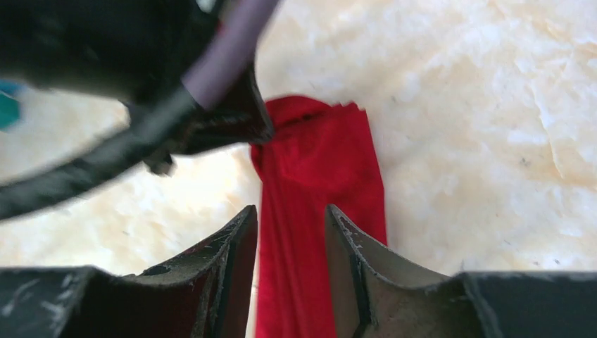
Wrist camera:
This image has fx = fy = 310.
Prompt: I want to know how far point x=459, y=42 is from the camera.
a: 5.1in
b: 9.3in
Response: b

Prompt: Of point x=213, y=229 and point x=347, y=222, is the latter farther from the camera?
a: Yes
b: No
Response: b

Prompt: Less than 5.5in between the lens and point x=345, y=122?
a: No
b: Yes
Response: a

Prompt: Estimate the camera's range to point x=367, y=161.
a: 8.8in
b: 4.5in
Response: a

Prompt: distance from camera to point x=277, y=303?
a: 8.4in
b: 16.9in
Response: a

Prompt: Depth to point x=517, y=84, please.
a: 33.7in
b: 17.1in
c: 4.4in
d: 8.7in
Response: d

